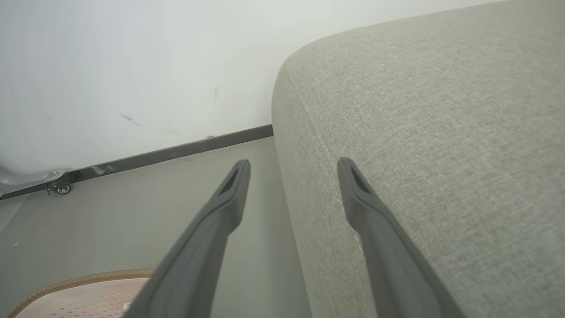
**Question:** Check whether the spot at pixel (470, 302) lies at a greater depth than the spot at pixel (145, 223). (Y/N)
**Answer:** N

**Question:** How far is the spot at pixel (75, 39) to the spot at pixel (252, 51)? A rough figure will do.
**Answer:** 420 mm or so.

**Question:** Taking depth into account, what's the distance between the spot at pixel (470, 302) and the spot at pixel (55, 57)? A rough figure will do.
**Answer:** Around 841 mm, point to point.

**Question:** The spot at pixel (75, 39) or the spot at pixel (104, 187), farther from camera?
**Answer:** The spot at pixel (104, 187) sits farther back.

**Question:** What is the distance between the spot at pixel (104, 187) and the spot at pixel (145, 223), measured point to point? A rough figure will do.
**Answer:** They're about 275 mm apart.

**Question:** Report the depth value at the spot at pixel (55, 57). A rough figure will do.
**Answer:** It's about 534 mm away.

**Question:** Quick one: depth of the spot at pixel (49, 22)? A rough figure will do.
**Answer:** Maybe 489 mm.

